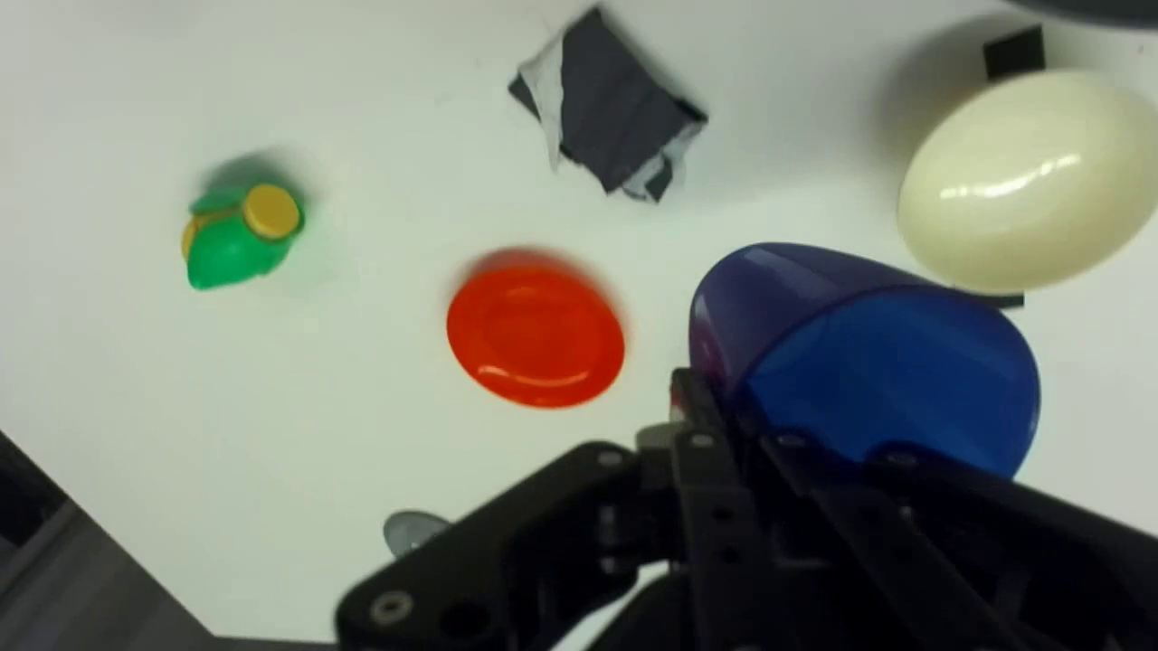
Prompt: Can you estimate how wide the red plate actually is?
1. 3.2 cm 2. 1.8 cm 3. 9.6 cm 4. 5.5 cm
Response: 3

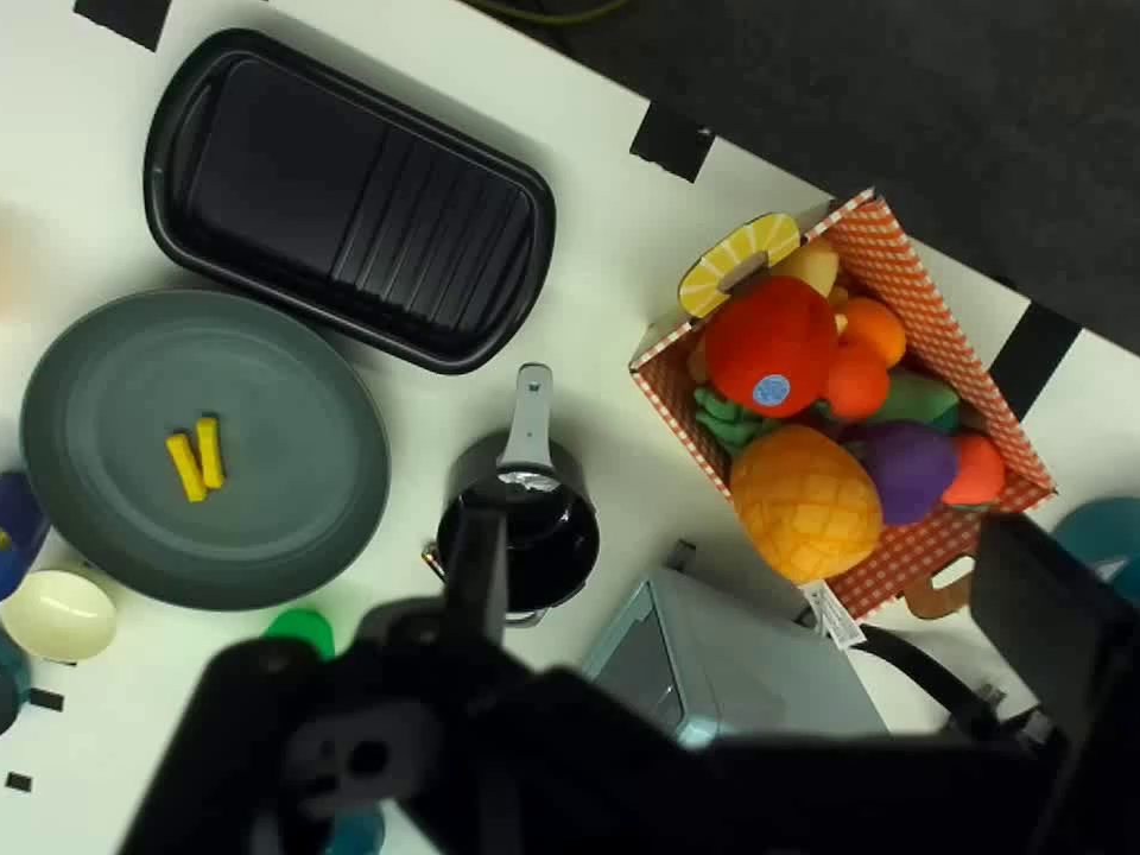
Prompt: Can you estimate how wide the cream bowl actually is?
1. 8.3 cm 2. 17.7 cm 3. 38.1 cm
Response: 1

